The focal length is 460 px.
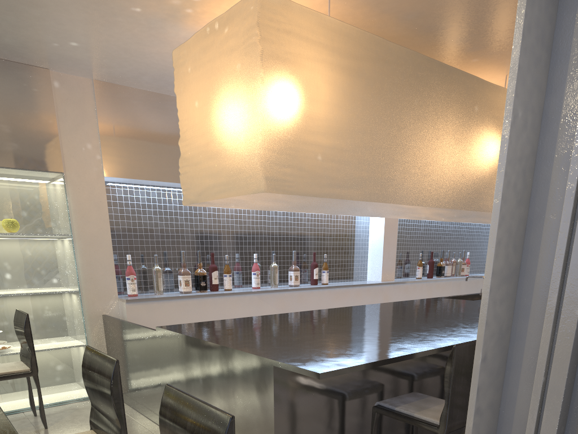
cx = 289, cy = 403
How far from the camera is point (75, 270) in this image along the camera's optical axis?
73.2 inches

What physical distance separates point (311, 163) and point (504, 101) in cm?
98

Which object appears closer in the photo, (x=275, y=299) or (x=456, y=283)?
(x=275, y=299)

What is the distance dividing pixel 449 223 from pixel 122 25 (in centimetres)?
278

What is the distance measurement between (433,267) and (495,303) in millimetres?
2956

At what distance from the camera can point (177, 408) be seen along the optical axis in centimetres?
68

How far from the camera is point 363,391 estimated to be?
130 centimetres

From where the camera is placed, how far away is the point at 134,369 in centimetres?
180

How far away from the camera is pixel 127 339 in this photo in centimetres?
179

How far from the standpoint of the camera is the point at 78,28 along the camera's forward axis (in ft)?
4.43

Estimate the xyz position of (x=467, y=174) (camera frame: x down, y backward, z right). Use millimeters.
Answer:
(-814, -1652, 633)

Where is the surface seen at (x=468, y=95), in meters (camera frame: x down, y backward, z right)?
(-1.03, -1.56, 0.60)

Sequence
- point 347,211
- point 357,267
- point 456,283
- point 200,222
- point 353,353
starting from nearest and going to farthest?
point 353,353 < point 347,211 < point 200,222 < point 357,267 < point 456,283

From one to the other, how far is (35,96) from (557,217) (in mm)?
1844

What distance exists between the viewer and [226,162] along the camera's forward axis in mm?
1254

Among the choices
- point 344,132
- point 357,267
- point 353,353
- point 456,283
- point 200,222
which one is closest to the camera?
point 353,353

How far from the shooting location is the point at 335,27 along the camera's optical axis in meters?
1.17

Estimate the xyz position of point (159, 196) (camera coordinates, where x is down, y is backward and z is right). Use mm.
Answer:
(-947, -2126, -593)

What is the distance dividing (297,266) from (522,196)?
2.23 metres

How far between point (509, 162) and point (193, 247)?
6.44 feet

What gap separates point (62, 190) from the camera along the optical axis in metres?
1.76

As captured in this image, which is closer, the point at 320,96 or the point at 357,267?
the point at 320,96

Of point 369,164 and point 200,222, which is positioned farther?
point 200,222
